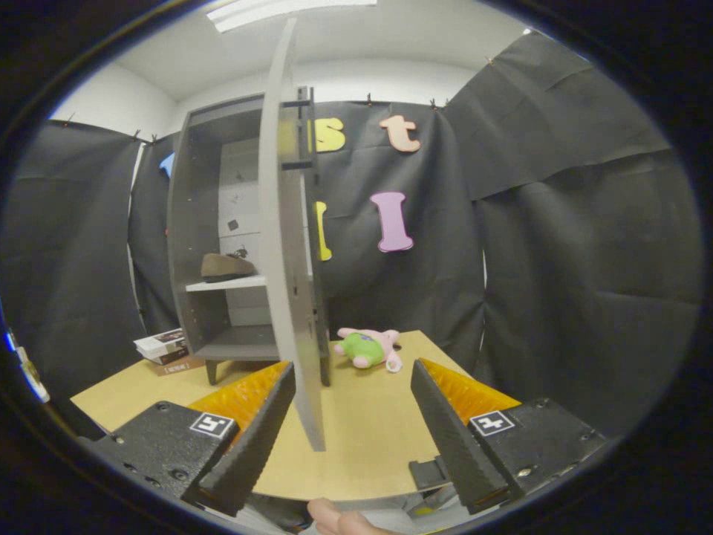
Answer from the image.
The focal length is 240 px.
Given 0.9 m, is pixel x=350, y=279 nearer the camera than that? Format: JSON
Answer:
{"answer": true}
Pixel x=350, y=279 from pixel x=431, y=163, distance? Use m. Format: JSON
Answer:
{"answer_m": 0.286}
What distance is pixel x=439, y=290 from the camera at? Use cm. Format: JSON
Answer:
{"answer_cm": 41.4}
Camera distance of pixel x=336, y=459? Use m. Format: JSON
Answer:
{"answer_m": 0.095}
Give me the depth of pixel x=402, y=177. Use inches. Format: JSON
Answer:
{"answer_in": 15.4}
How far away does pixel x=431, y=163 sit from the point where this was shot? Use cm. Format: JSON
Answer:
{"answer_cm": 39.6}
